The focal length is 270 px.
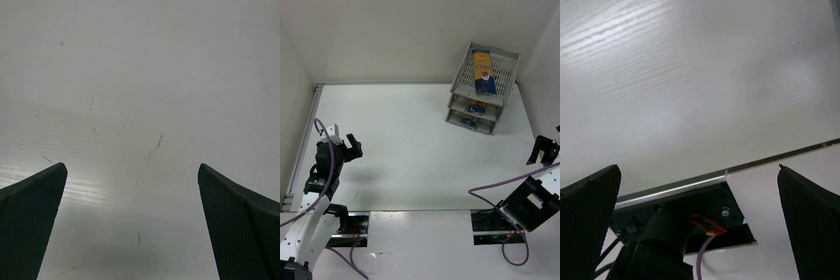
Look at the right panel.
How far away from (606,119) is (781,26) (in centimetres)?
22.3

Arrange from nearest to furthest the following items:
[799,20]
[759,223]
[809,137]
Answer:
[799,20] → [809,137] → [759,223]

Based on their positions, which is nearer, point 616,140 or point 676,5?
point 676,5

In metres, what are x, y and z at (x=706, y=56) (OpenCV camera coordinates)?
(0.007, -0.085, 0.274)

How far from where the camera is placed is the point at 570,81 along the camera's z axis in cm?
31.5

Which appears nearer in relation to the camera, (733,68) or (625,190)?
(733,68)

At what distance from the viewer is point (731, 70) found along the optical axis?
0.28 meters

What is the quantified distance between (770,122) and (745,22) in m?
0.11

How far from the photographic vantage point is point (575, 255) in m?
0.10

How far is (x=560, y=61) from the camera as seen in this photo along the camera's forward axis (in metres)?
0.30

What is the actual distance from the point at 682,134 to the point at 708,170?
5.9cm

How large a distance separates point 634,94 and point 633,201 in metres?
0.17

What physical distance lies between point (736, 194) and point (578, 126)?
0.717 feet

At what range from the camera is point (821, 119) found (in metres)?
0.29

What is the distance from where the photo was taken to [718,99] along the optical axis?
29.5 cm

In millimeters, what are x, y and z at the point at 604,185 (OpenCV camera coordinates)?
(-45, 22, 129)

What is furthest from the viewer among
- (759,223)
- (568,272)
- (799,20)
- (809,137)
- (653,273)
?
(759,223)

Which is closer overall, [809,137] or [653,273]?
[653,273]

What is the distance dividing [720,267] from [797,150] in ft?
0.81

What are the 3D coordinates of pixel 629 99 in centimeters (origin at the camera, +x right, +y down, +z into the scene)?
(-8.1, -4.7, 31.4)

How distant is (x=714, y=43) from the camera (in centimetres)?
26.6

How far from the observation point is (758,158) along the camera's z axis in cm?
32.6

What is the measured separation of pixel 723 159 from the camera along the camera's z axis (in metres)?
0.34
